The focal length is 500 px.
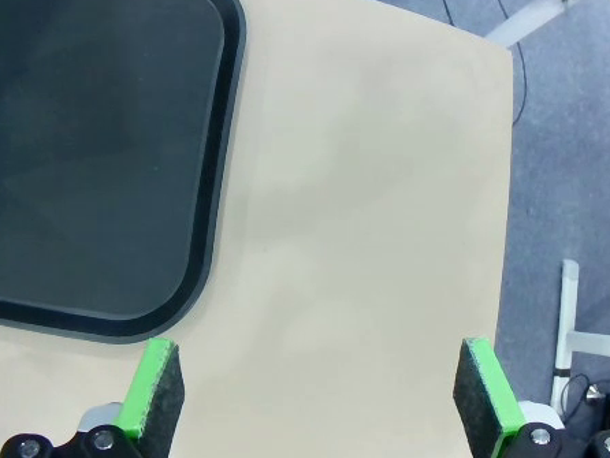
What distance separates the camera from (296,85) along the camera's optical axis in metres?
0.344

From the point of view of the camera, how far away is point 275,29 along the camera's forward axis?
34.4 cm

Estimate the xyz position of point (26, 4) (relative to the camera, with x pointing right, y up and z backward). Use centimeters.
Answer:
(-20.9, 16.5, -29.9)

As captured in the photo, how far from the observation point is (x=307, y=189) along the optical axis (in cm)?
33.9

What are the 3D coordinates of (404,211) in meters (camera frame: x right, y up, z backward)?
(0.072, 0.013, -0.354)

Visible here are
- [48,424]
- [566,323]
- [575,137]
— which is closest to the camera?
[48,424]

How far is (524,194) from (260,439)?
119.1cm

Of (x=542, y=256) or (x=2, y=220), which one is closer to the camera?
(x=2, y=220)

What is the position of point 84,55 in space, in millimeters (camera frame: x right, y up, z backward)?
(-156, 121, -307)

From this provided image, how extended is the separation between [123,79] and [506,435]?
0.312 metres

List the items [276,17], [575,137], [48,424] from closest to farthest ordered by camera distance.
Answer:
[48,424] < [276,17] < [575,137]

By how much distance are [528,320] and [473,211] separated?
1.051m

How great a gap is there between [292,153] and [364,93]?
0.074 metres

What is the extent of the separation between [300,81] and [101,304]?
0.673 feet

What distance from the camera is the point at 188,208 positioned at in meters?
0.317

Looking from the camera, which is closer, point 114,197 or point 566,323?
point 114,197

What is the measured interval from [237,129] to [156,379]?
9.61 inches

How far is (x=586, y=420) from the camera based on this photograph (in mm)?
1277

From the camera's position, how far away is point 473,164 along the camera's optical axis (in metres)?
0.372

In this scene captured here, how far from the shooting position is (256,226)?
0.329 metres

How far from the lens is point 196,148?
1.052ft

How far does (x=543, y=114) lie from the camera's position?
4.375 ft

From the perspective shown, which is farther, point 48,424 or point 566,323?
point 566,323
